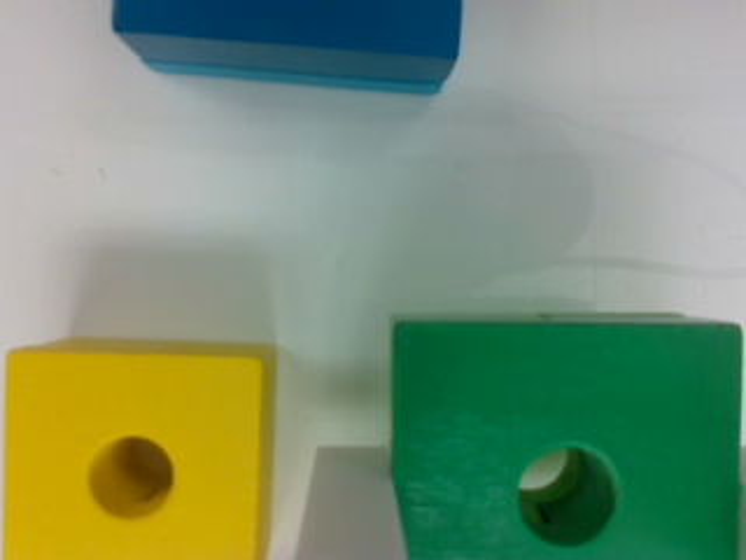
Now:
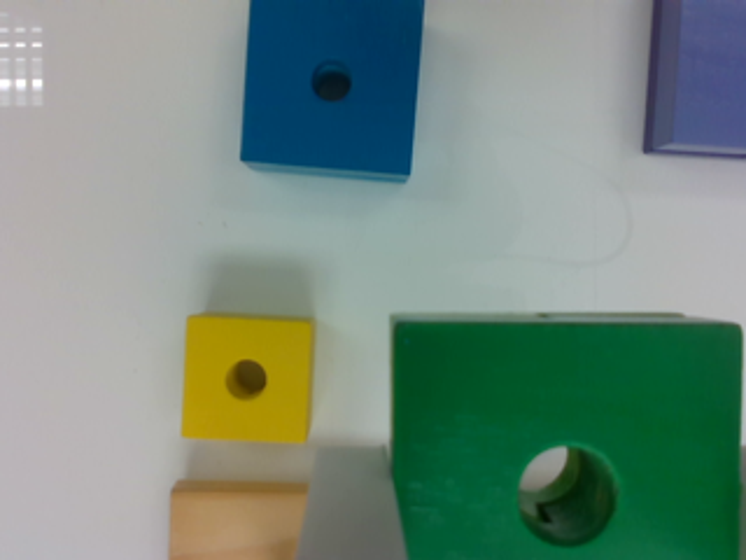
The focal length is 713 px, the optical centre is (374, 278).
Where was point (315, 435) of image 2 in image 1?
[277, 555]
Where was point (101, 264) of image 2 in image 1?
out of view
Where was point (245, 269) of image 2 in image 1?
[143, 255]
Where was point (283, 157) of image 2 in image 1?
[198, 22]
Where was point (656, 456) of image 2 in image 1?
moved
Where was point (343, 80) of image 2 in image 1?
out of view
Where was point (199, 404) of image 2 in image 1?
[36, 529]
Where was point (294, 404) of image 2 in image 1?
[232, 524]
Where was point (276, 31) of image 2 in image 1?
out of view
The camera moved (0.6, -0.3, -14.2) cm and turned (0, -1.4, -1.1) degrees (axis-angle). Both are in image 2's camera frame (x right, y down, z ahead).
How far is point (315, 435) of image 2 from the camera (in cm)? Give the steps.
In image 1: (277, 555)
Lens distortion: small
Without the rotation = (277, 555) rotated by (0, 1.4, 1.1) degrees = (289, 552)
Disparity in y = 552 - 435 = 117 px
Pixels from centre = 552 - 278 = 274 px
Depth = (focal length × move down - pixels from centre × move ahead) / disparity = (713 × (-0.3) - 274 × (-14.2)) / 117 = (-213.9 - (-3890.8)) / 117 = 3676.9 / 117 = 31.4 cm
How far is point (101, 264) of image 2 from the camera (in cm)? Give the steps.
In image 1: out of view, so can't triangulate
Estimated depth ≈ 30.9 cm
